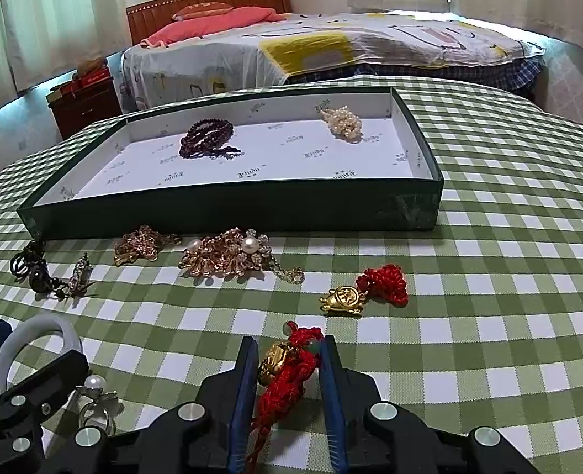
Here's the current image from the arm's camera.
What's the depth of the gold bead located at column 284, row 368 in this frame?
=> about 4.2 inches
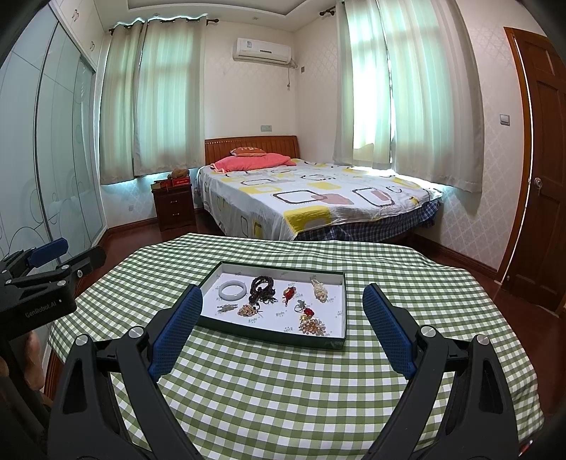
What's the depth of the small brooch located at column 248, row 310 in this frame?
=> about 17.3 inches
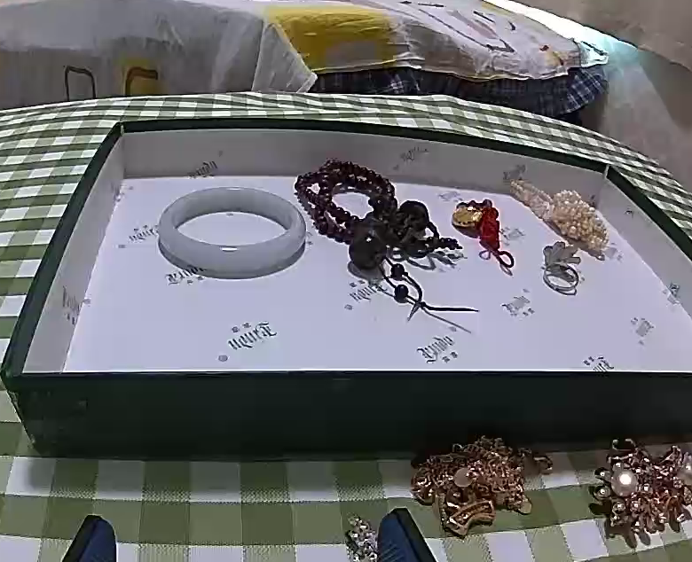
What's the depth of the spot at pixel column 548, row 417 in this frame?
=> about 6.6 inches
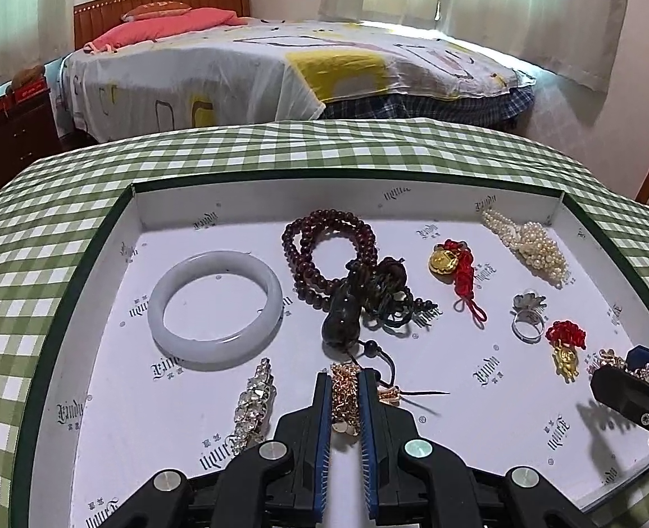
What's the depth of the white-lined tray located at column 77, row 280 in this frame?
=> about 5.3 inches
